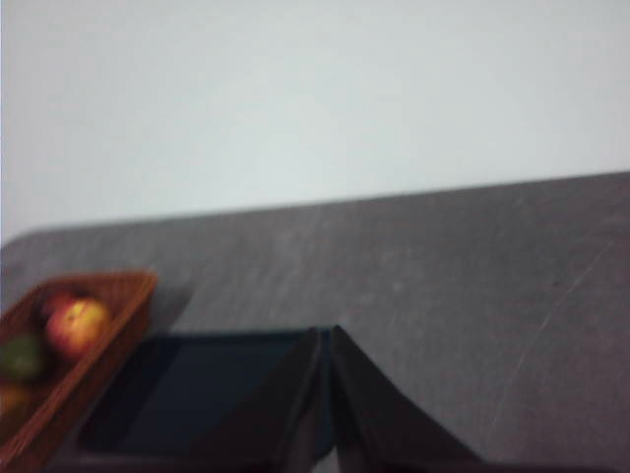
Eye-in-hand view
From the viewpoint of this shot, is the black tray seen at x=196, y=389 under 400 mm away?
No
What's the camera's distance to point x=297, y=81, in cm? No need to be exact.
Roughly 72 cm.
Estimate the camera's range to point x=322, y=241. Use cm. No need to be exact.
Looks like 71 cm.
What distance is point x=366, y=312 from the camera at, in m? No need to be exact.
Maybe 0.54 m.
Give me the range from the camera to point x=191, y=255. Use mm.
Maybe 746 mm.
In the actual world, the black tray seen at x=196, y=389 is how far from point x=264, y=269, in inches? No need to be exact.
My estimate is 9 in.
